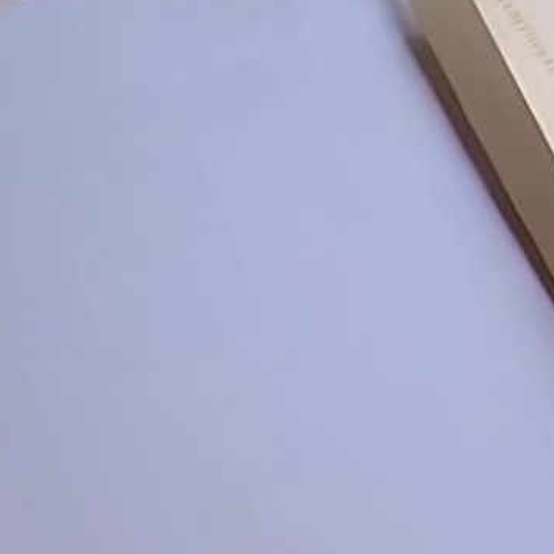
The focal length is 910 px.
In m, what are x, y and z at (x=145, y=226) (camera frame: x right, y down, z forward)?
(-0.065, -0.024, 0.465)

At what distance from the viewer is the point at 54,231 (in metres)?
0.455

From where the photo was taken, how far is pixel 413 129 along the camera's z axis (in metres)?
0.463

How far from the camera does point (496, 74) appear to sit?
1.450 ft

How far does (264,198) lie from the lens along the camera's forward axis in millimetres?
472

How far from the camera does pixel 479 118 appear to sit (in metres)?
0.445

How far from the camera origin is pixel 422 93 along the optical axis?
46.7 cm

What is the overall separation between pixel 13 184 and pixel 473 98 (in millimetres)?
226

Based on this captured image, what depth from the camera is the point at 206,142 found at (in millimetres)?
480

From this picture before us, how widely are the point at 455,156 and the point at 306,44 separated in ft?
0.323

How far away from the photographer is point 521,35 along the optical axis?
0.562m

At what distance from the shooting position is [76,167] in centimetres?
46.9

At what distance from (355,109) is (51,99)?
153 mm

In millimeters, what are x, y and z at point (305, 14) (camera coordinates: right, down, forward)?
(16, -134, 491)

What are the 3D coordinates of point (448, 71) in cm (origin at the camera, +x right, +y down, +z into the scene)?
(8.5, -9.9, 45.8)
